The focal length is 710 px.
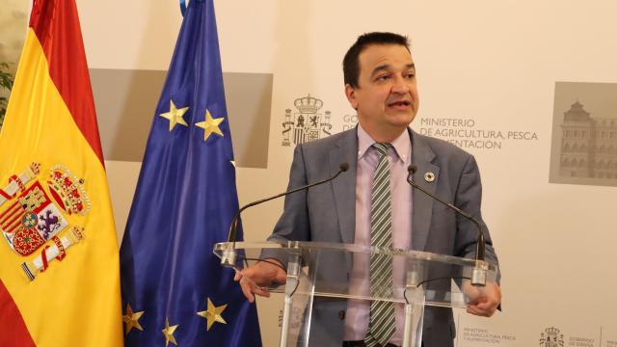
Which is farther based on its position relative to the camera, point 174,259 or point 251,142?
point 251,142

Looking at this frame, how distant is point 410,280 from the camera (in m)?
2.01

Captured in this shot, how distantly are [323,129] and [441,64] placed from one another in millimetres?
695

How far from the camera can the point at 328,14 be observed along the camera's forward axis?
3.78m

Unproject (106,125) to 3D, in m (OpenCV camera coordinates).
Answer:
(-1.14, -0.27, 4.00)

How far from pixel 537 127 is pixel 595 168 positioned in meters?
0.34

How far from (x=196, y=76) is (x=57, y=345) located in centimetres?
135

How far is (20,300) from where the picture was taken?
301 centimetres

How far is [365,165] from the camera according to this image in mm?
2895

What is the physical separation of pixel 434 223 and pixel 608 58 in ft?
4.82

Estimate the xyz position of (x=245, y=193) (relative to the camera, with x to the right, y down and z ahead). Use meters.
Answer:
(-0.34, 0.11, 3.80)

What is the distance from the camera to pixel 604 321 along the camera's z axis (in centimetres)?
332

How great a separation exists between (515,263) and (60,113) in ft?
7.44

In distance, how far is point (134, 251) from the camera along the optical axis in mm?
3184

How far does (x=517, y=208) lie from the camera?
3.49 metres

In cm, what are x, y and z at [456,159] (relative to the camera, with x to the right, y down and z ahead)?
(59, -6, 284)

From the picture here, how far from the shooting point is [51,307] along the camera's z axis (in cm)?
302

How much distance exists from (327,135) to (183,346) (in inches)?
51.9

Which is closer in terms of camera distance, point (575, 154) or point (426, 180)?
point (426, 180)

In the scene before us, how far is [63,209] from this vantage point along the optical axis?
10.2 ft

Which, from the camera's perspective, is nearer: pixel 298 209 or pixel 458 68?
pixel 298 209
